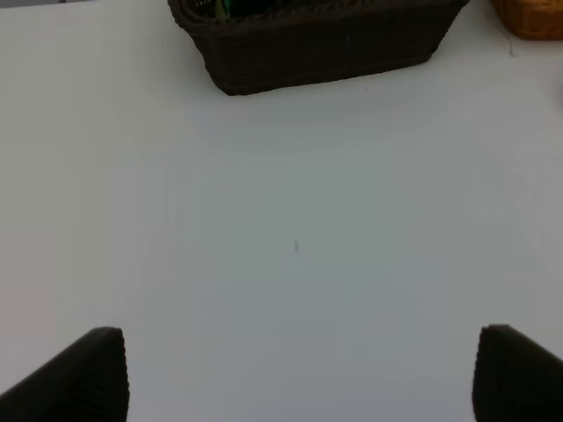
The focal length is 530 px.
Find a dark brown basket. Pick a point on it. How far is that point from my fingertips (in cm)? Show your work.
Where the fingertips would meet: pixel (300, 344), depth ≈ 12.4 cm
Dark brown basket: pixel (325, 41), depth ≈ 51.1 cm
Forward = object depth - fingertip depth = 51.1 - 12.4 = 38.7 cm
Right of the fingertips ≈ 3.4 cm
Down from the fingertips ≈ -19.5 cm
Distance = √(forward² + right² + down²) = √(38.7² + 3.4² + (-19.5)²) = 43.5 cm
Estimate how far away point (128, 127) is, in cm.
53.5
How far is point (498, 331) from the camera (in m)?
0.113
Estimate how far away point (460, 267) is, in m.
0.438
